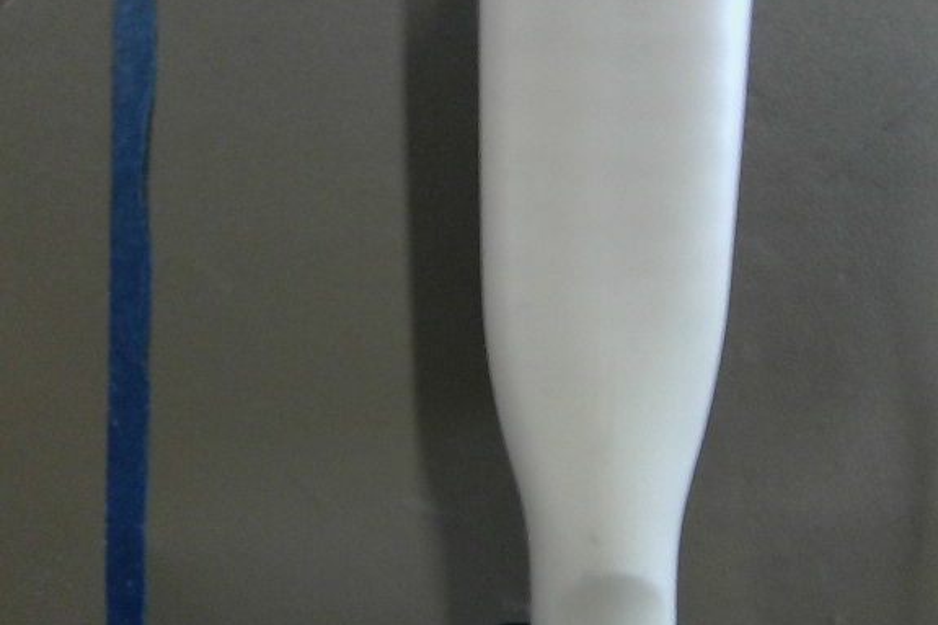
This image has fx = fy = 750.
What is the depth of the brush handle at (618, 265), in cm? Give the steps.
Physical size ≈ 4.3 cm
Opposite edges: (483, 265), (730, 265)
Size in the image = 730 - 483 = 247 px
Distance = focal length * physical size / size in the image = 750 * 4.3 / 247 = 13.1 cm
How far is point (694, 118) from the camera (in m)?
0.125
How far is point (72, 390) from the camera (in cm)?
17.7
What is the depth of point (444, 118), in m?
0.170
